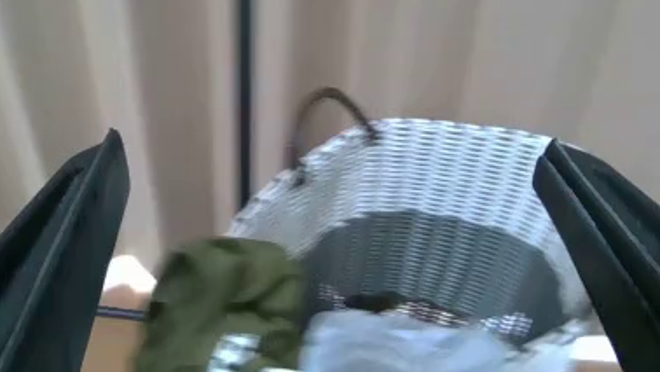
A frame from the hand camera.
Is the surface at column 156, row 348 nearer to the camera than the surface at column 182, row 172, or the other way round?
the surface at column 156, row 348

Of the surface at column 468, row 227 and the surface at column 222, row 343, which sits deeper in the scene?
the surface at column 468, row 227

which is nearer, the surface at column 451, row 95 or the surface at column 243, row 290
the surface at column 243, row 290

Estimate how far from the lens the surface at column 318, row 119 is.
851 millimetres

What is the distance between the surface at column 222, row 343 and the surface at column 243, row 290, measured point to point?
48 millimetres

